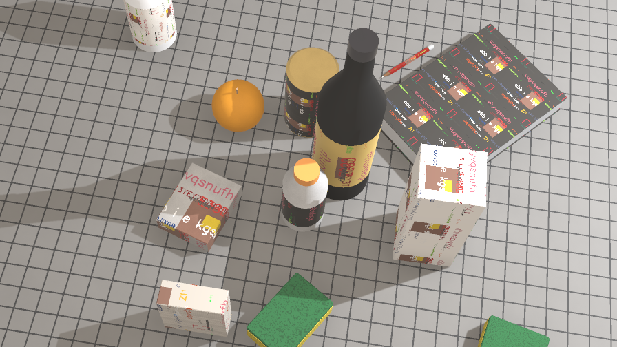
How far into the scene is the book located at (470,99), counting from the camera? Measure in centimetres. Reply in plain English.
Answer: The book located at (470,99) sits about 111.4 cm away.
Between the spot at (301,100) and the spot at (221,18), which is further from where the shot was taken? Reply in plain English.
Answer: It's the spot at (221,18).
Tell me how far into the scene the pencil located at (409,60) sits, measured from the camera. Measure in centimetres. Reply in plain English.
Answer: The depth is 116.7 cm.
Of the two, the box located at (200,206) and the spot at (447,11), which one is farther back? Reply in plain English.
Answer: Probably the spot at (447,11).
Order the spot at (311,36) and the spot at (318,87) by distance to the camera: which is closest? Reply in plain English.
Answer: That's the spot at (318,87).
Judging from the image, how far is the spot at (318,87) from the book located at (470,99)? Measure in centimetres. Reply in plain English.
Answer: Straight line: 23.3 cm.
